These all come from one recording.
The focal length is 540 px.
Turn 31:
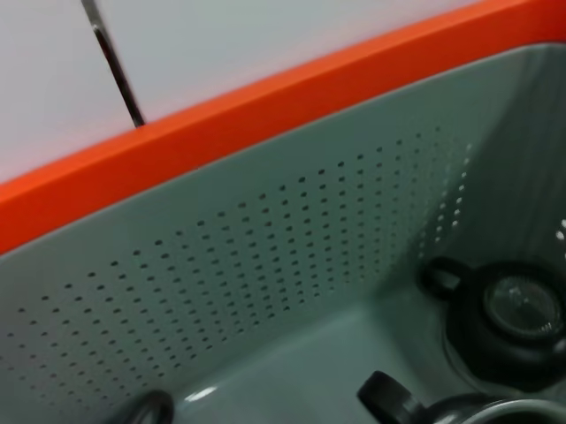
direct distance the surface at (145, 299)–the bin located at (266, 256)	6.7 cm.
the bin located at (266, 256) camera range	29.2 cm.
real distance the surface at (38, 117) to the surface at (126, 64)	3.7 cm.
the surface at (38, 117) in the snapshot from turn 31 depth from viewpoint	19.3 cm.
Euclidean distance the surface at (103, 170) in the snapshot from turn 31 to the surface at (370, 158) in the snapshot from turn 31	13.0 cm.
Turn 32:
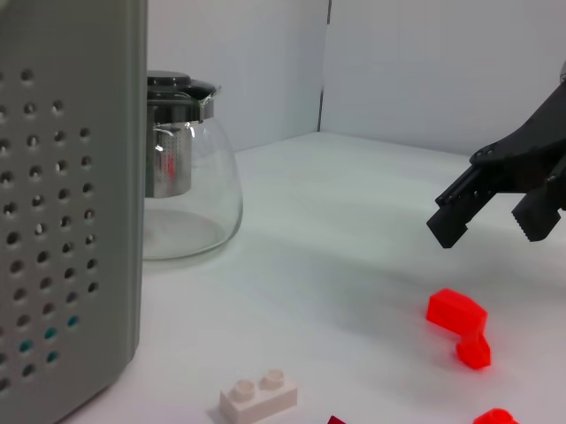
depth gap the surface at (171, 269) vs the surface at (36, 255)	18.3 cm.
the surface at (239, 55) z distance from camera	66.6 cm.
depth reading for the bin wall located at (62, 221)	19.5 cm.
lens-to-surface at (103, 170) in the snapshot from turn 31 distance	20.6 cm.
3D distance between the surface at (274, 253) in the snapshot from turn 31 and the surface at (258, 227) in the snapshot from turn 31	2.8 cm.
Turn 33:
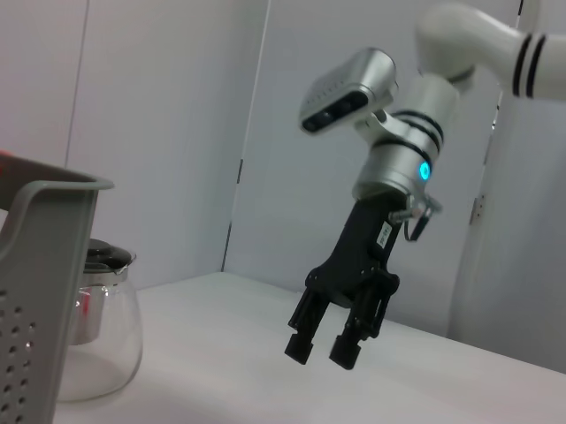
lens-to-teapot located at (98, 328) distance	44.6 cm.
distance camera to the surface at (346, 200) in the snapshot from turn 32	54.3 cm.
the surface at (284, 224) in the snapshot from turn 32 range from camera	46.7 cm.
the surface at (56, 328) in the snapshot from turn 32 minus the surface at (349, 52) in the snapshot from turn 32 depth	-62.6 cm.
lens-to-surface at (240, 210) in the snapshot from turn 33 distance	97.5 cm.
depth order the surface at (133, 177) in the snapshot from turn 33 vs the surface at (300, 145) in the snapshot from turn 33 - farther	The surface at (300, 145) in the snapshot from turn 33.
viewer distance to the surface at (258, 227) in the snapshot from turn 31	27.0 cm.
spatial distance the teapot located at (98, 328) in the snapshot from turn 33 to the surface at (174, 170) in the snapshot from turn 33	38.3 cm.
